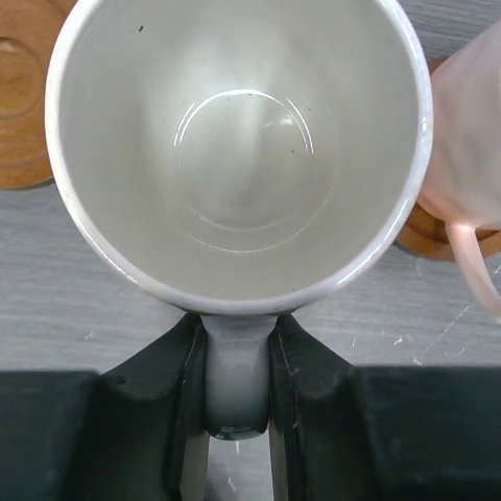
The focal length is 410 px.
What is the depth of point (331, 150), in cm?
13.8
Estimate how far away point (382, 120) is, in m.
0.107
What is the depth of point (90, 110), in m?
0.101
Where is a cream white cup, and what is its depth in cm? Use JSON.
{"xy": [240, 145], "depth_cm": 15.2}
